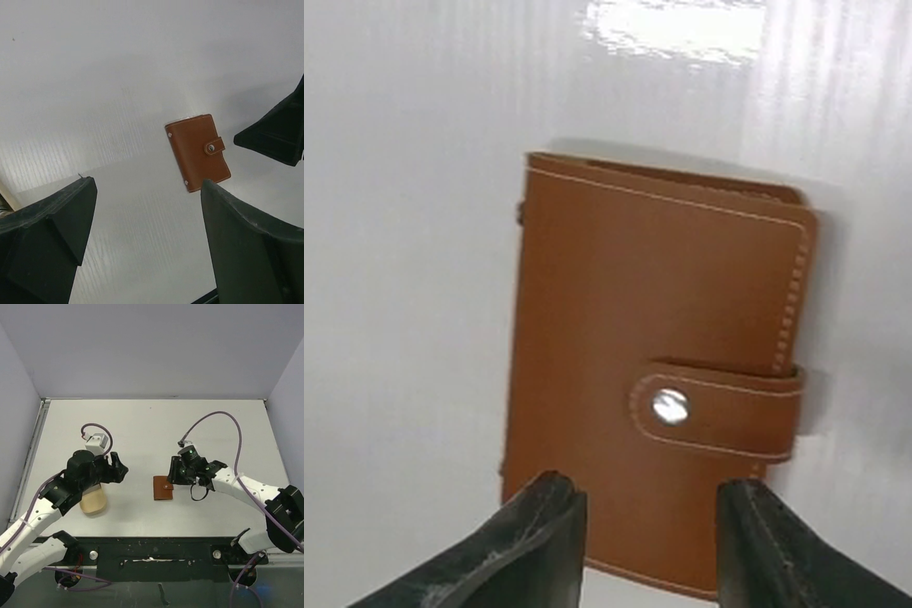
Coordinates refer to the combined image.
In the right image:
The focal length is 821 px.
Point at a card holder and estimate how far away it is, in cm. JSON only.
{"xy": [655, 313], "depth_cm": 19.9}
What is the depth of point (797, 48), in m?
0.187
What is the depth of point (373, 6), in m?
0.225
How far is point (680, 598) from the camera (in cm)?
23.9
